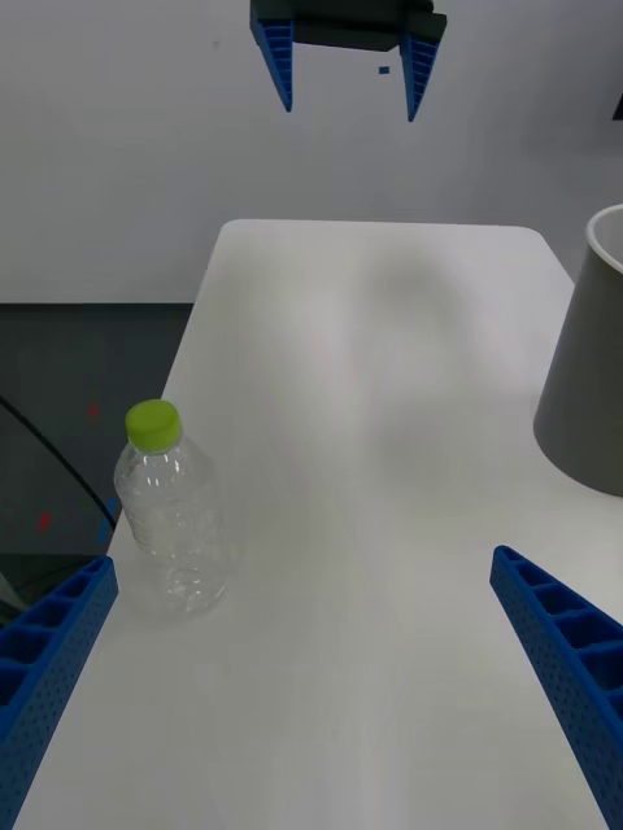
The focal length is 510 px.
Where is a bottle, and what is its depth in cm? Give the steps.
Location: (169, 497)
Endpoints: (129, 521), (215, 489)
Span in pixels = √((215 - 129)² + (521 - 489)²) = 92 px
True span ≈ 5.9 cm
Depth = focal length × true span / span in pixels = 510 × 5.9 / 92 = 32.7 cm
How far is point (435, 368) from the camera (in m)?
0.662
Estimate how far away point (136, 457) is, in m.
0.305
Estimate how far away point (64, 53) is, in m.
1.431
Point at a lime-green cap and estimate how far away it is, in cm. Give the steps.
Location: (148, 424)
Endpoints: (127, 432), (180, 419)
Span in pixels = √((180 - 127)² + (432 - 419)²) = 55 px
True span ≈ 3.1 cm
Depth = focal length × true span / span in pixels = 510 × 3.1 / 55 = 28.7 cm
